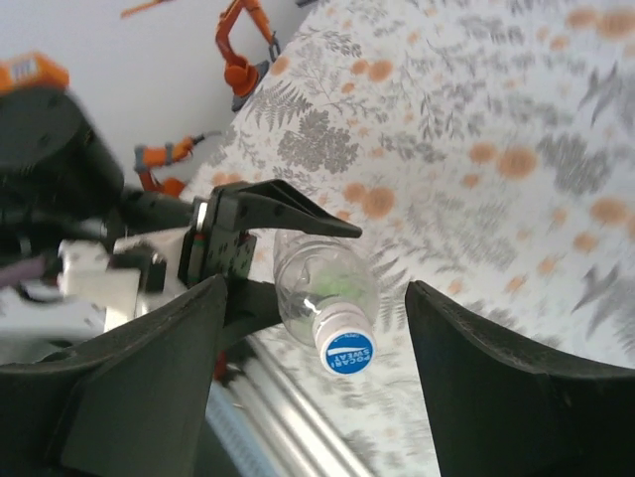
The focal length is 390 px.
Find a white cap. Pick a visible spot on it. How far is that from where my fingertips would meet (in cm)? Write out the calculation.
Where the fingertips would meet: at (314, 287), depth ≈ 14.9 cm
White cap: at (344, 340), depth ≈ 19.3 cm
Forward = object depth - fingertip depth = 19.3 - 14.9 = 4.4 cm
Right of the fingertips ≈ 1.4 cm
Down from the fingertips ≈ 3.2 cm
Distance = sqrt(forward^2 + right^2 + down^2) = sqrt(4.4^2 + 1.4^2 + 3.2^2) = 5.6 cm
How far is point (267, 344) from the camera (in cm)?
54.6
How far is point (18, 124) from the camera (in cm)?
19.9
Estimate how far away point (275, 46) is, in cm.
79.5
